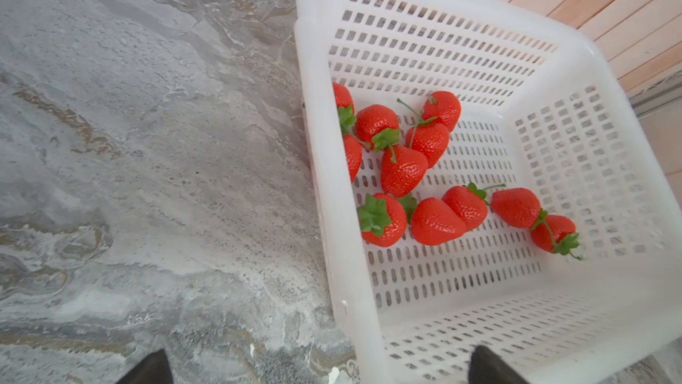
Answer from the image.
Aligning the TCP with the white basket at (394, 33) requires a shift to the right.
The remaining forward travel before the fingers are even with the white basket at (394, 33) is 0.205 metres.
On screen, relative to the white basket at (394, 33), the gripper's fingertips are lower.
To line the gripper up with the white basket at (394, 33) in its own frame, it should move 0.060 metres right and 0.080 metres up.
